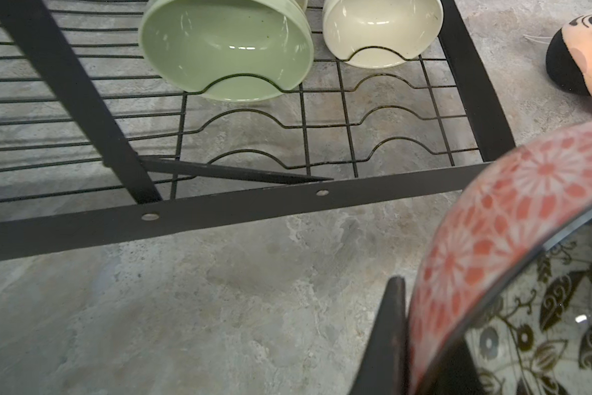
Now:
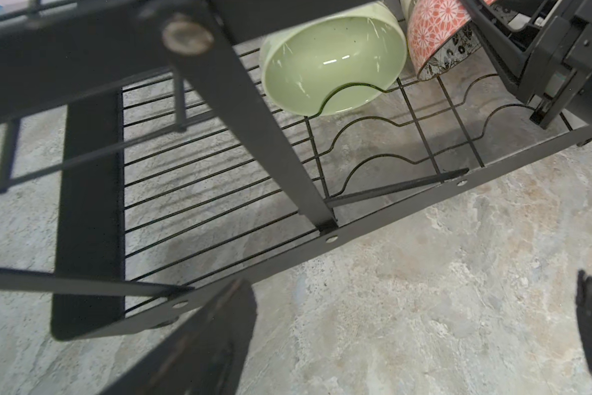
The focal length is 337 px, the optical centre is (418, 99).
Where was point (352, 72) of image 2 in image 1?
[254, 63]
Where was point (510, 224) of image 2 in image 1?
[374, 253]
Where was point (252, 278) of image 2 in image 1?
[41, 244]
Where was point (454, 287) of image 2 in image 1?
[291, 307]
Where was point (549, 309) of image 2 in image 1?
hidden
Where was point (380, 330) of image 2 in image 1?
[186, 341]
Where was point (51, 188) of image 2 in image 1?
out of view
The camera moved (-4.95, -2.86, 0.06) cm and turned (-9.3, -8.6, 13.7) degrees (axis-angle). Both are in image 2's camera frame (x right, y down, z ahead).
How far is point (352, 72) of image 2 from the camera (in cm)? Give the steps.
Match in image 1: (254, 63)
Lens distortion: small
Without the rotation = (254, 63) rotated by (9.3, 8.6, -13.7) degrees = (300, 44)
Shift in x = 300 − 352 = -52 px
Pixels from centre = 300 − 418 = -118 px
Depth = (focal length × move right − pixels from centre × move ahead) ÷ shift = (337 × (-4.95) − (-118) × 0.06) ÷ (-52) = (-1668.15 − (-7.08)) ÷ (-52) = -1661.07 ÷ (-52) = 31.9 cm
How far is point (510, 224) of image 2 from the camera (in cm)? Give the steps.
Match in image 1: (374, 253)
Lens distortion: small, but non-square pixels can throw off triangulation
Depth by eye ≈ 28.5 cm
